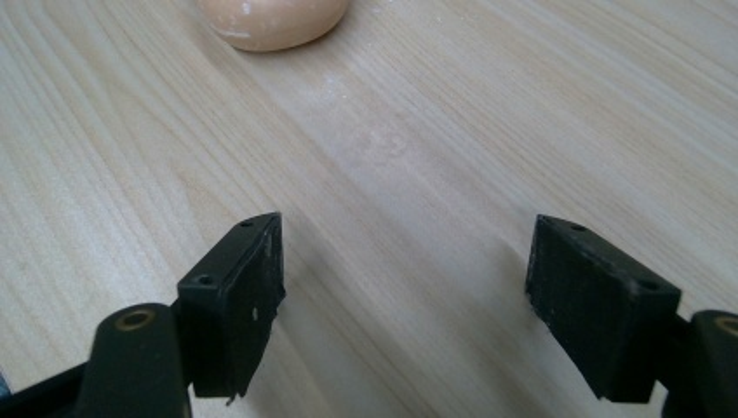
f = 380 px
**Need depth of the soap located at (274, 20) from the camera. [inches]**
4.6 in

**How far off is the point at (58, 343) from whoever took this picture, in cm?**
10.5 cm

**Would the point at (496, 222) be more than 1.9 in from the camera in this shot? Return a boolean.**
true

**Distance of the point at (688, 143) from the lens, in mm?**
119 mm

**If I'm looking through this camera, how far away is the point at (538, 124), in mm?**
123 mm

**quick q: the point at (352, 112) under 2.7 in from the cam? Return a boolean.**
false

